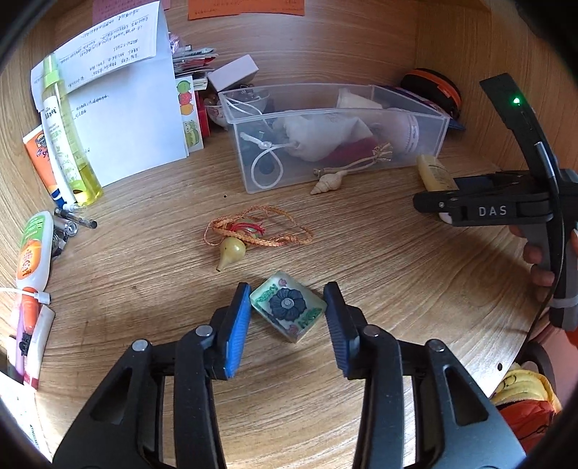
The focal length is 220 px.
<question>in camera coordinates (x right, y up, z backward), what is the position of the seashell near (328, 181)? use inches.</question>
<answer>(1.4, 1.8, -7.6)</answer>
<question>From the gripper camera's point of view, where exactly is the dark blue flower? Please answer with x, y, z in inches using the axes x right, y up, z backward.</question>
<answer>(0.0, -1.4, -4.4)</answer>
